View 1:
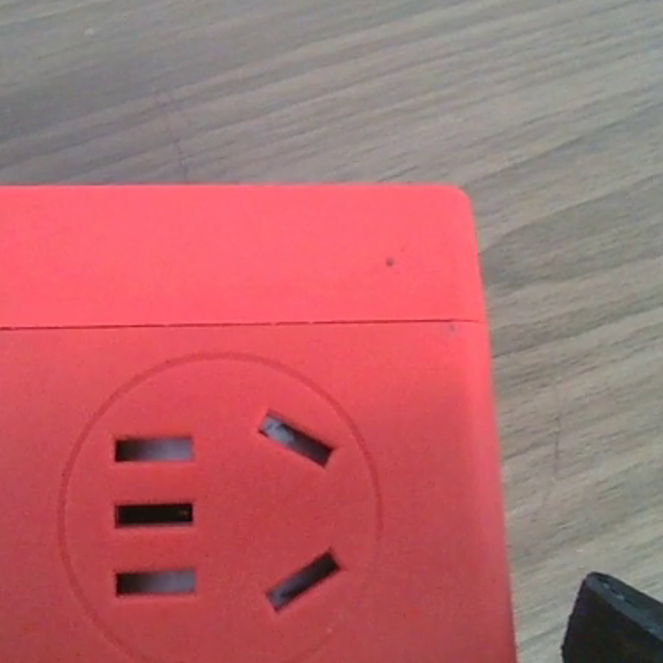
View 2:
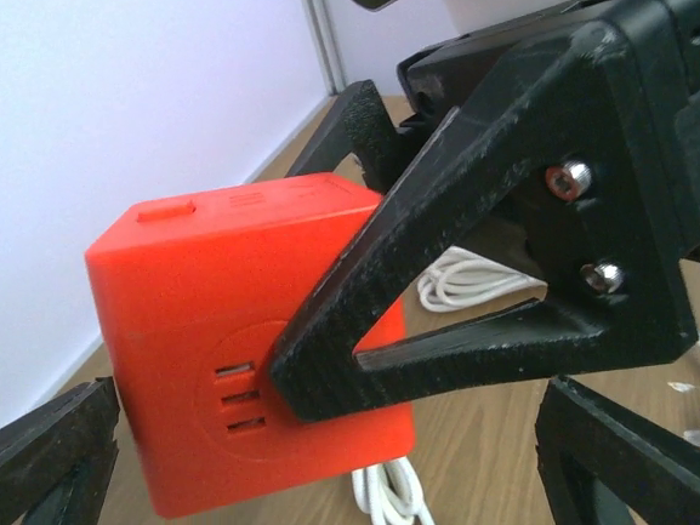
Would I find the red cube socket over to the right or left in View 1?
left
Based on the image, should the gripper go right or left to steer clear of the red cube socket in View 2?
right
